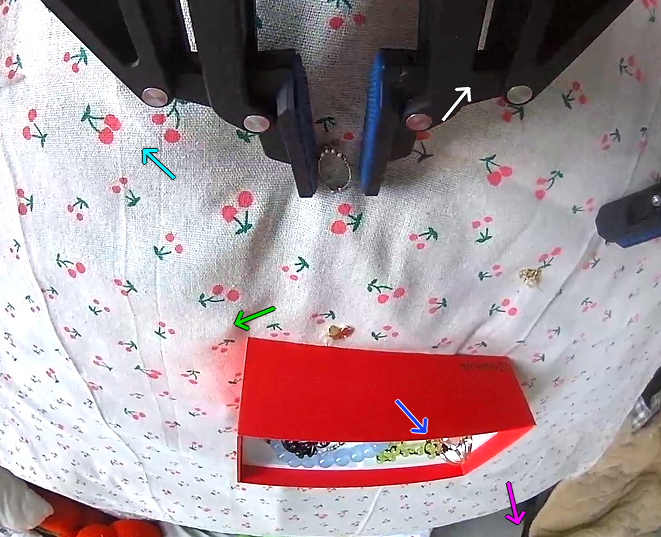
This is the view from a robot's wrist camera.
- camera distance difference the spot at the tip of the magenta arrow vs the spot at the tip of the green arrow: 0.42 metres
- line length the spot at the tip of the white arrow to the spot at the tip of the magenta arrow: 1.00 metres
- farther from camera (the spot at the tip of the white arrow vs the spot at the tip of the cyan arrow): The spot at the tip of the cyan arrow
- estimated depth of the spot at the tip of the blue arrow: 0.15 metres
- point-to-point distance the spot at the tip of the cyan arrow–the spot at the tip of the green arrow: 0.09 metres
